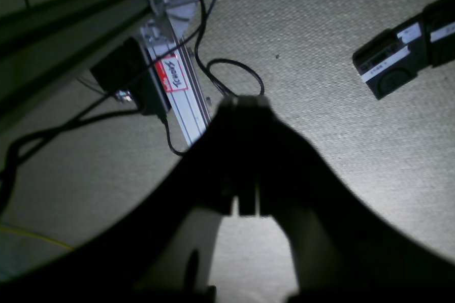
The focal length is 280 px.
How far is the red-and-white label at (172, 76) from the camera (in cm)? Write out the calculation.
True size: about 7.4 cm
Endpoints: (165, 57), (177, 91)
Apparent size = sqrt((177 - 165)^2 + (91 - 57)^2) = 36 px
Distance from the camera = focal length * true size / apparent size = 280 * 7.4 / 36 = 57.6 cm
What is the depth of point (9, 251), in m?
1.086
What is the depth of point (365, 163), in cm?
78.7
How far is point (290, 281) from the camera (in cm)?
115.8
